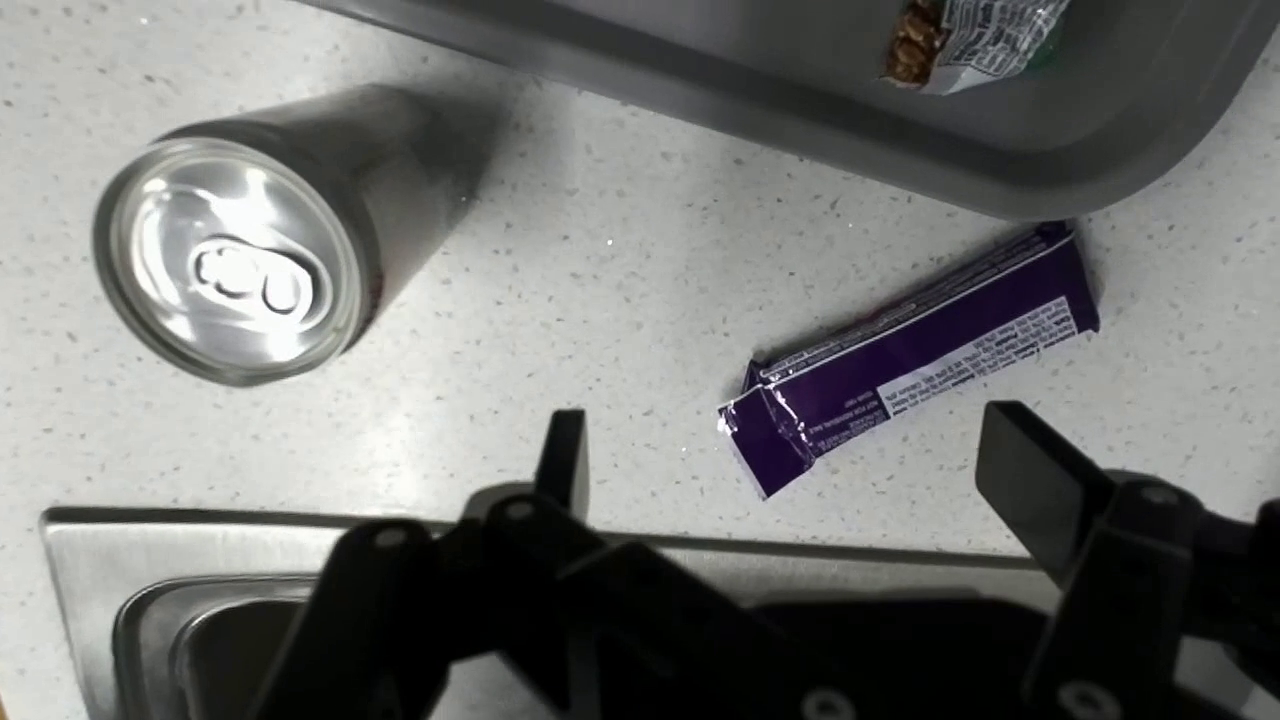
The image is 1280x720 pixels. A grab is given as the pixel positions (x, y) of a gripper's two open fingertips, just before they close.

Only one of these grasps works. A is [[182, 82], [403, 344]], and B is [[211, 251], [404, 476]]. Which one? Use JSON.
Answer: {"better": "A", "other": "finger_hits_object"}

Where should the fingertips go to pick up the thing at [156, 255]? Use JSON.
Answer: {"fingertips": [[175, 86], [388, 354]]}

